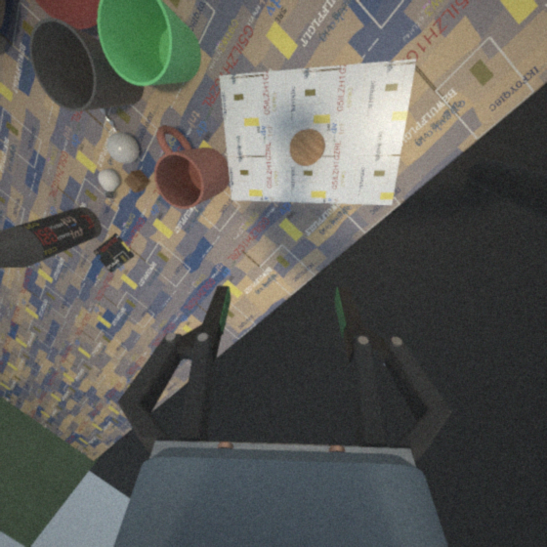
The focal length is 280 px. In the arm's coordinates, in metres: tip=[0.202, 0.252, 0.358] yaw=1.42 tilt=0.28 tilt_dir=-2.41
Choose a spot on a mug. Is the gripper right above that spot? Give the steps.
Mug: at (184, 176)
Going straight down, the gripper lands at: (324, 196)
Offset right in the image ≈ -0.210 m
Offset up in the image ≈ 0.021 m
Image right, in the arm's axes = (cos(yaw), sin(yaw)) = (cos(1.42), sin(1.42)) = (0.150, 0.989)
Image up, in the arm's axes = (-sin(yaw), cos(yaw)) = (-0.989, 0.150)
Move = offset right * image right + offset up * image up = -0.210 * (0.150, 0.989) + 0.021 * (-0.989, 0.150) = (-0.052, -0.205) m
Target = tip + move = (0.202, 0.252) + (-0.052, -0.205) = (0.150, 0.047) m
Distance to move = sqrt((-0.052)^2 + (-0.205)^2) = 0.211 m
Lined up (within 0.02 m)? 0.211 >= 0.02, so no
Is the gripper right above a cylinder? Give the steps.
Cylinder: at (307, 147)
Going straight down, the gripper lands at: (324, 196)
Offset right in the image ≈ -0.024 m
Offset up in the image ≈ 0.064 m
Image right, in the arm's axes = (cos(yaw), sin(yaw)) = (cos(1.42), sin(1.42)) = (0.150, 0.989)
Image up, in the arm's axes = (-sin(yaw), cos(yaw)) = (-0.989, 0.150)
Move = offset right * image right + offset up * image up = -0.024 * (0.150, 0.989) + 0.064 * (-0.989, 0.150) = (-0.067, -0.014) m
Target = tip + move = (0.202, 0.252) + (-0.067, -0.014) = (0.135, 0.238) m
Distance to move = sqrt((-0.067)^2 + (-0.014)^2) = 0.068 m
Lined up (within 0.02 m)? 0.068 >= 0.02, so no
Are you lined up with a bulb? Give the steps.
Bulb: at (108, 182)
Going straight down, the gripper lands at: (324, 196)
Offset right in the image ≈ -0.344 m
Offset up in the image ≈ 0.007 m
Image right, in the arm's axes = (cos(yaw), sin(yaw)) = (cos(1.42), sin(1.42)) = (0.150, 0.989)
Image up, in the arm's axes = (-sin(yaw), cos(yaw)) = (-0.989, 0.150)
Move = offset right * image right + offset up * image up = -0.344 * (0.150, 0.989) + 0.007 * (-0.989, 0.150) = (-0.059, -0.339) m
Target = tip + move = (0.202, 0.252) + (-0.059, -0.339) = (0.143, -0.087) m
Distance to move = sqrt((-0.059)^2 + (-0.339)^2) = 0.344 m
Lined up (within 0.02 m)? 0.344 >= 0.02, so no
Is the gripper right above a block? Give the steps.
Block: at (137, 181)
Going straight down, the gripper lands at: (324, 196)
Offset right in the image ≈ -0.293 m
Offset up in the image ≈ 0.010 m
Image right, in the arm's axes = (cos(yaw), sin(yaw)) = (cos(1.42), sin(1.42)) = (0.150, 0.989)
Image up, in the arm's axes = (-sin(yaw), cos(yaw)) = (-0.989, 0.150)
Move = offset right * image right + offset up * image up = -0.293 * (0.150, 0.989) + 0.010 * (-0.989, 0.150) = (-0.054, -0.288) m
Target = tip + move = (0.202, 0.252) + (-0.054, -0.288) = (0.148, -0.036) m
Distance to move = sqrt((-0.054)^2 + (-0.288)^2) = 0.293 m
Lined up (within 0.02 m)? 0.293 >= 0.02, so no
